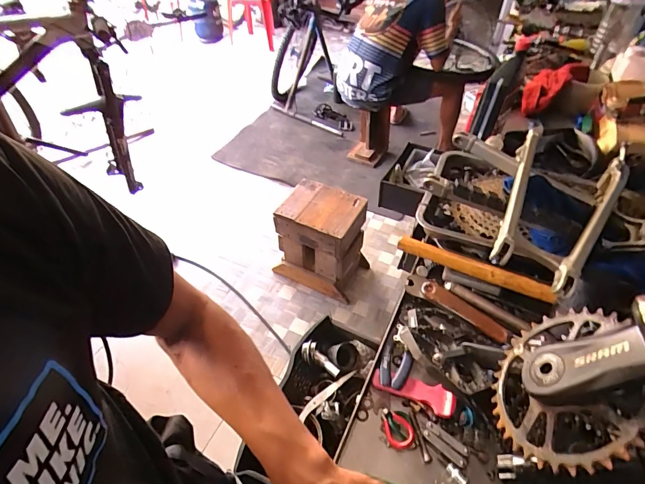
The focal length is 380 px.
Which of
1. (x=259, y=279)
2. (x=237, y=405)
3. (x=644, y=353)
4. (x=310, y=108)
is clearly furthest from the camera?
(x=310, y=108)

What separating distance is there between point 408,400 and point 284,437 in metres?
0.254

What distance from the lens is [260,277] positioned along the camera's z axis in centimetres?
179.3

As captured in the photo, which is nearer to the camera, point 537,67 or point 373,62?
point 537,67

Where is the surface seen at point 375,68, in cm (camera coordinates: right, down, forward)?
(25.2, -82.3, 182.4)

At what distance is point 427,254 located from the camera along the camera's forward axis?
697mm

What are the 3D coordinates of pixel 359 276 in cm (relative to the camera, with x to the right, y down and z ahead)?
(17.1, 16.0, 177.3)

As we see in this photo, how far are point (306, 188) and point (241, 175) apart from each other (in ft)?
2.864

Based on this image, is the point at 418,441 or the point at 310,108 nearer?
the point at 418,441

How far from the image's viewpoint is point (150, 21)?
2111mm

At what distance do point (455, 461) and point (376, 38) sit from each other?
1847 millimetres

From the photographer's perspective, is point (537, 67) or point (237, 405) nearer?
point (237, 405)

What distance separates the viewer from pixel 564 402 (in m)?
0.300

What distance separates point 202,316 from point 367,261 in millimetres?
1435

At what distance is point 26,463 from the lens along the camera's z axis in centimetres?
19.7

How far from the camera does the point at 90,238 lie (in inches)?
10.71

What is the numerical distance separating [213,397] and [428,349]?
28.5 cm

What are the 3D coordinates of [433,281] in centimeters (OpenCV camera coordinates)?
(19.5, 7.0, 67.5)

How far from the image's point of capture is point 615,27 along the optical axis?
4.223 feet

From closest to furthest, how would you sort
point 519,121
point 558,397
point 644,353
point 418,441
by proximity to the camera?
point 644,353 → point 558,397 → point 418,441 → point 519,121

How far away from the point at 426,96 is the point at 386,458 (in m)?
1.922

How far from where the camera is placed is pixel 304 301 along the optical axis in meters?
1.701

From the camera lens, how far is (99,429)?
0.836 ft
